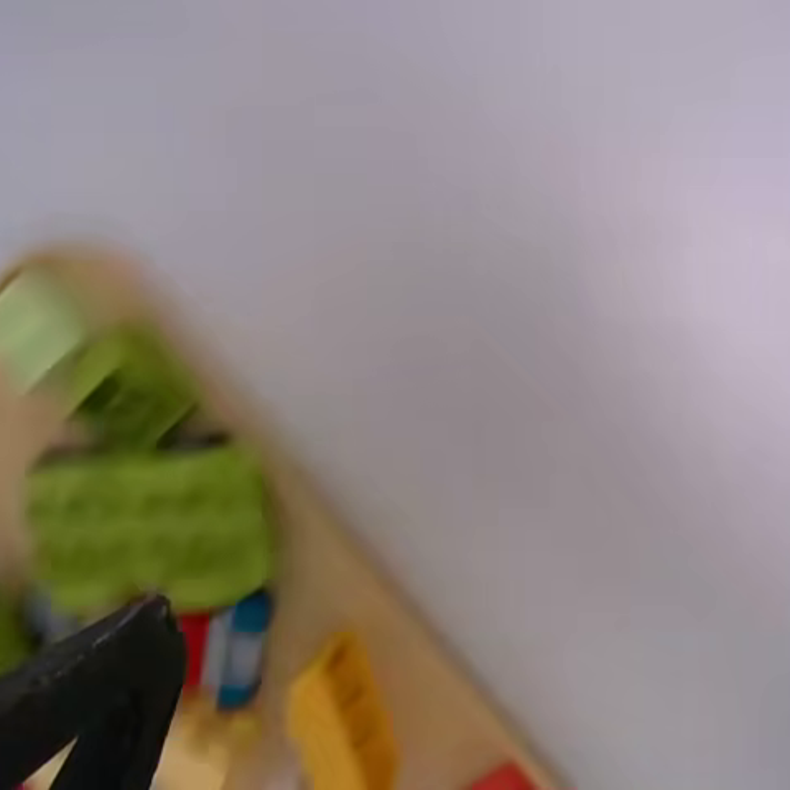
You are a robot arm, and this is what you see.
How far ahead of your fingertips is the green block @ (152, 524), counting only the way the gripper faces in meters? Return JSON.
Answer:
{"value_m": 0.114}
Compute the up-down displacement of the yellow block @ (341, 716) from the gripper's pointing axis in the gripper's frame. Answer in meters. Return JSON. Use signs: + is up.
Answer:
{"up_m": -0.129}
If the end effector travels 0.2 m straight along where it's pointed, does it stop short of the yellow block @ (341, 716)? Return JSON.
Answer:
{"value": false}
The gripper must shift which way to line up with the yellow block @ (341, 716), left or right? Return JSON.
Answer:
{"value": "left"}
Would you say the green block @ (152, 524) is left or right of the gripper? Return JSON.
Answer:
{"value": "left"}
